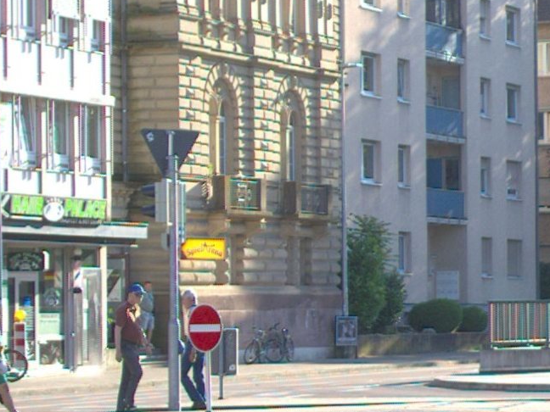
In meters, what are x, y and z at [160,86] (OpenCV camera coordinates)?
(-3.02, -3.14, 77.79)

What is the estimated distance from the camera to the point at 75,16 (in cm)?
6992

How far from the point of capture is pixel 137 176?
72974 millimetres

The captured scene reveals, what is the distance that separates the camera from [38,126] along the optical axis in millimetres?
67939

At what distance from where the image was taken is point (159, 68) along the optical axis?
7787 centimetres

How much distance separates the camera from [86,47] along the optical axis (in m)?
70.7

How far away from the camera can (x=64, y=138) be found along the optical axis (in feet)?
229

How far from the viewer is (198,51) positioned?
7744 centimetres

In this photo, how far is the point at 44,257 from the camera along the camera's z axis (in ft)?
223

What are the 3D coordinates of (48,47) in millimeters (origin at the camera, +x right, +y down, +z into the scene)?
(-5308, -3712, 68879)

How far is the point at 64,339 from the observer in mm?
69736
